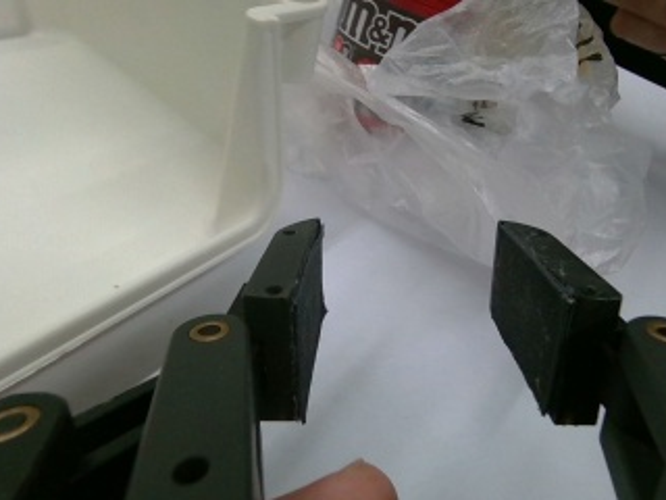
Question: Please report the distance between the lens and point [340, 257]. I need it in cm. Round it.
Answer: Approximately 18cm.

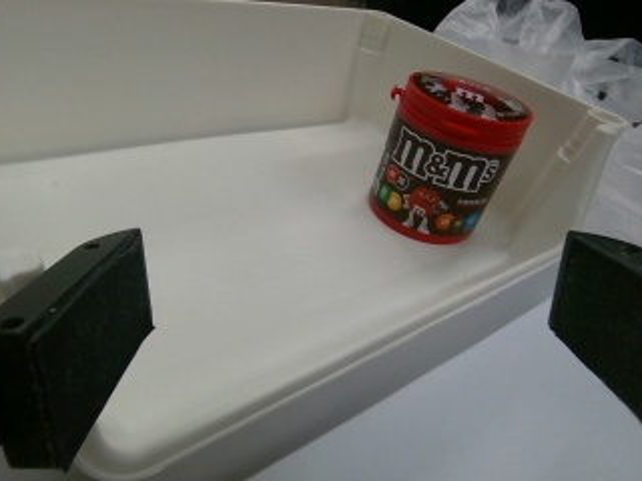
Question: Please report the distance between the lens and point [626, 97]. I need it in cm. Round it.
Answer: Approximately 35cm.

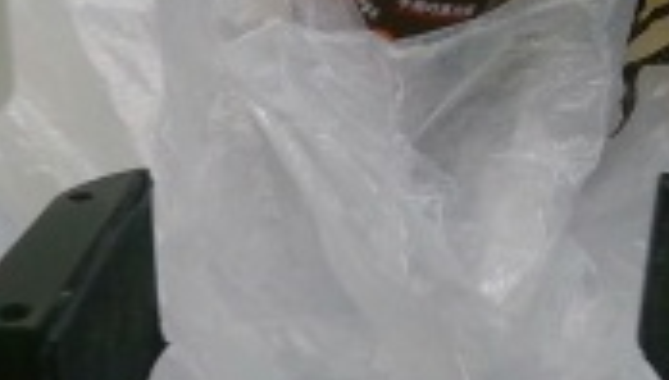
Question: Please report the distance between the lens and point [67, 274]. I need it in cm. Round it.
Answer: Approximately 8cm.

